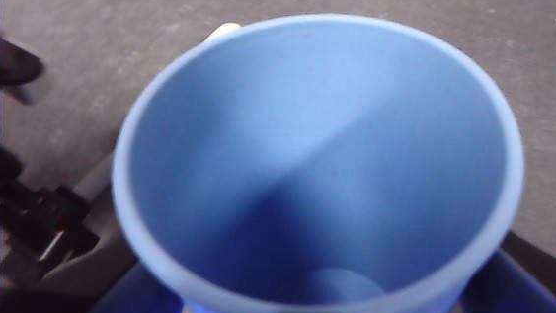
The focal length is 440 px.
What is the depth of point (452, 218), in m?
0.103
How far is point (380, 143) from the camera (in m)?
0.125
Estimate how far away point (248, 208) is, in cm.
13.2
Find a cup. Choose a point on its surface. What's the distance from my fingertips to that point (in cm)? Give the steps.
Where the fingertips would meet: pixel (322, 206), depth ≈ 13.4 cm
Cup: pixel (318, 166), depth ≈ 13.5 cm
Forward = object depth - fingertip depth = 13.5 - 13.4 = 0.1 cm
Right of the fingertips ≈ -0.1 cm
Down from the fingertips ≈ -1.2 cm
Total distance = √(forward² + right² + down²) = √(0.1² + (-0.1)² + (-1.2)²) = 1.2 cm
